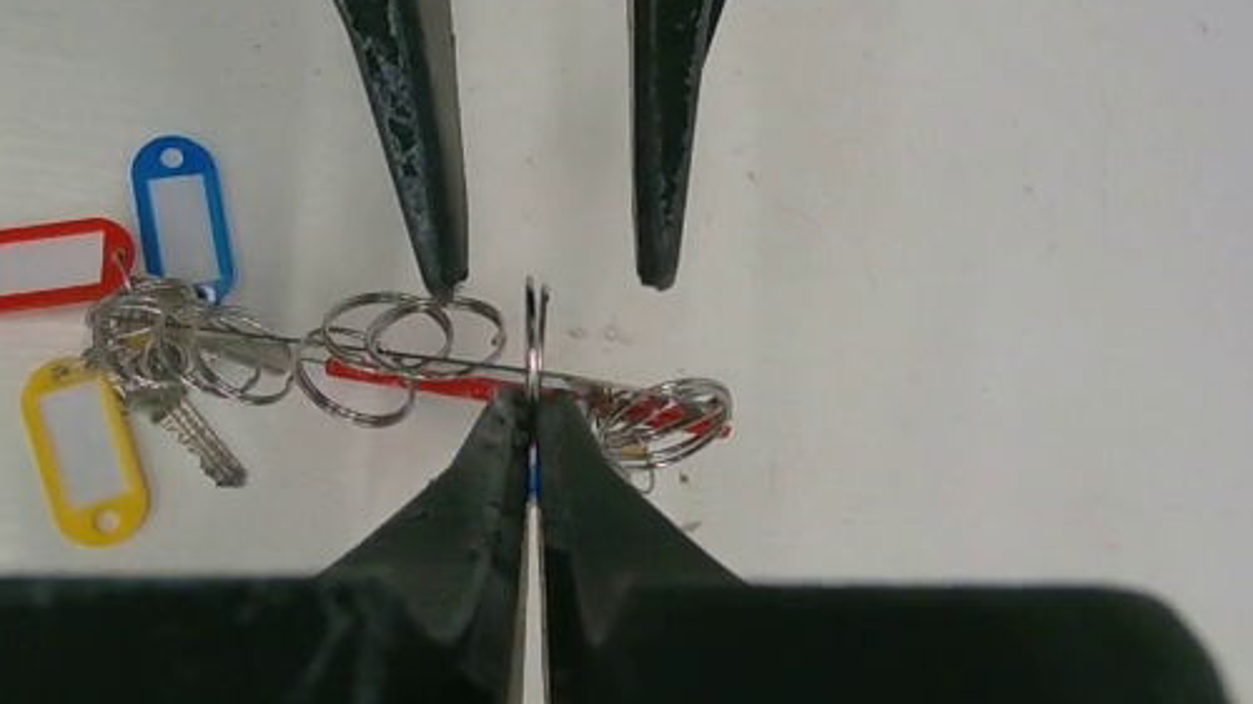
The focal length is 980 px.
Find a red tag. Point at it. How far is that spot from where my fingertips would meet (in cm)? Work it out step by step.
Where the fingertips would meet: at (535, 411), depth ≈ 14.9 cm
Red tag: at (48, 264), depth ≈ 25.0 cm
Ahead = object depth - fingertip depth = 25.0 - 14.9 = 10.1 cm
Right of the fingertips ≈ -12.7 cm
Down from the fingertips ≈ -2.6 cm
Straight-line distance = √(ahead² + right² + down²) = √(10.1² + (-12.7)² + (-2.6)²) = 16.4 cm
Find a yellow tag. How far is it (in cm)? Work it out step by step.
Location: (93, 477)
Edge pixels: (55, 361), (113, 542)
Apparent span = √((113 - 55)² + (542 - 361)²) = 190 px
Physical span ≈ 4.9 cm
Distance = focal length · physical span / apparent span = 980 · 4.9 / 190 = 25.3 cm
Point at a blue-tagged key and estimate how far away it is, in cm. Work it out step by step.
Location: (181, 214)
Edge pixels: (167, 135), (193, 283)
Apparent span = √((193 - 167)² + (283 - 135)²) = 150 px
Physical span ≈ 4.2 cm
Distance = focal length · physical span / apparent span = 980 · 4.2 / 150 = 27.4 cm
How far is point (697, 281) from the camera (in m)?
0.335
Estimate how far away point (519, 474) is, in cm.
10.8
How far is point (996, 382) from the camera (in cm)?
39.0
